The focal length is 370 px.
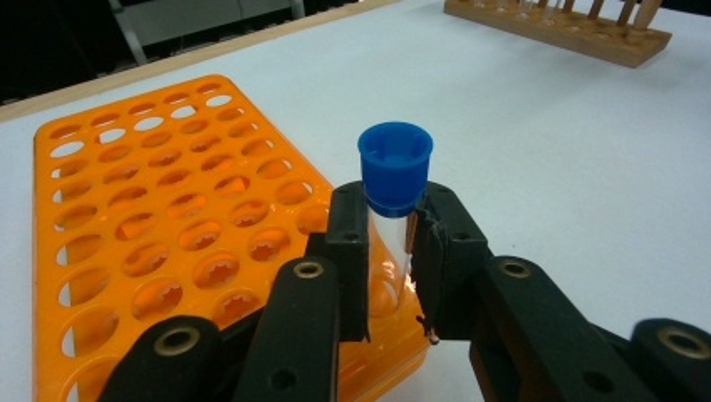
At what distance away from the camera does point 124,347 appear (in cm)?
12.0

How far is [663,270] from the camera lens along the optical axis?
187mm

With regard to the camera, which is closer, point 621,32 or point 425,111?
point 425,111

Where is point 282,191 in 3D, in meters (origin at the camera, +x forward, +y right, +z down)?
(0.174, -0.035, -0.005)

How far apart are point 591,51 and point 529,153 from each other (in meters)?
0.19

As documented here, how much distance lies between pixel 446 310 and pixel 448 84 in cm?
29.9

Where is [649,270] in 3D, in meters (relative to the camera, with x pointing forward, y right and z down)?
(0.187, 0.152, 0.036)

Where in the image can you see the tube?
[391, 226]

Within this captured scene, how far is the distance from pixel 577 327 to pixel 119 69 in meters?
2.32

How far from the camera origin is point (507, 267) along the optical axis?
0.243ft

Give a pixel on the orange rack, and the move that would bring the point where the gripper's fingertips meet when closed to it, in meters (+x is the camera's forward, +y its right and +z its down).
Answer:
(166,233), offset (0.043, -0.091, 0.006)

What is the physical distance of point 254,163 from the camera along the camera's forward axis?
18.9 centimetres

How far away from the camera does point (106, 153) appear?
207 millimetres

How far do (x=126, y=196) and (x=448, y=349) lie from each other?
6.75 inches

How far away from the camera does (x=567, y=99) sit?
310mm

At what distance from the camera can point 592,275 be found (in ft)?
0.61

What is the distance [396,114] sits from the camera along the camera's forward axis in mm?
307

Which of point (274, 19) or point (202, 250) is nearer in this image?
point (202, 250)

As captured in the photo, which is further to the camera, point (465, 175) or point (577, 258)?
point (465, 175)
